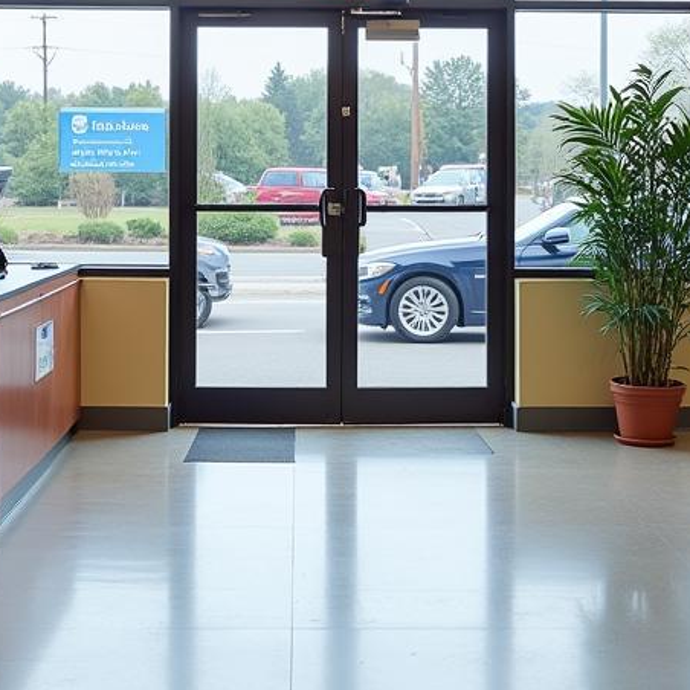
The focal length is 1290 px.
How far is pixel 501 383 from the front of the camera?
26.0ft

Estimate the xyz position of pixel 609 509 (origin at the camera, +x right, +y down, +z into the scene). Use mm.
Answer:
(1183, 723, 5958)

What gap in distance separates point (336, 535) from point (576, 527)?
3.38 ft

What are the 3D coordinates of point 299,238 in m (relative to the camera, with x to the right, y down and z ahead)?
(-0.27, -0.64, 7.71)

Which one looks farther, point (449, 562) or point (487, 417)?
point (487, 417)

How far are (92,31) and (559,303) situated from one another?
10.5 ft

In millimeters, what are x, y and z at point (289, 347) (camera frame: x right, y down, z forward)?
(-337, 7, 7824)

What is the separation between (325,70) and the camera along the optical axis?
7.65m

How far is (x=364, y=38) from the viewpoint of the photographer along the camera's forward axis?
763 cm

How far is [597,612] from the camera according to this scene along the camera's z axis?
4.54m

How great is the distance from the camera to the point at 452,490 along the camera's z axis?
6246mm

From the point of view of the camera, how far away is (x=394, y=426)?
308 inches

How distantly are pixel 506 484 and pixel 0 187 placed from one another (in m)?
2.88

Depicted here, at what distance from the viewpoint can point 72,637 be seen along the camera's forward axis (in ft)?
13.8

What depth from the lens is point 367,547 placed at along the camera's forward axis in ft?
17.3

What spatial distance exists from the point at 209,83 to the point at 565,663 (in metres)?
4.58

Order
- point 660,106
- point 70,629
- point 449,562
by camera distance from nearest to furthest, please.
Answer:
point 70,629 < point 449,562 < point 660,106

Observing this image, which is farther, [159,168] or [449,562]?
[159,168]

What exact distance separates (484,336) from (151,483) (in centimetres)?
250

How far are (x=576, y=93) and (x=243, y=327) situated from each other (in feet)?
7.99

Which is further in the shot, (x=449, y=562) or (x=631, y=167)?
(x=631, y=167)

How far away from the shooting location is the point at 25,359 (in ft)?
19.6

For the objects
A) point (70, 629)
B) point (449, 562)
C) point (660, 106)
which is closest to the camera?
point (70, 629)
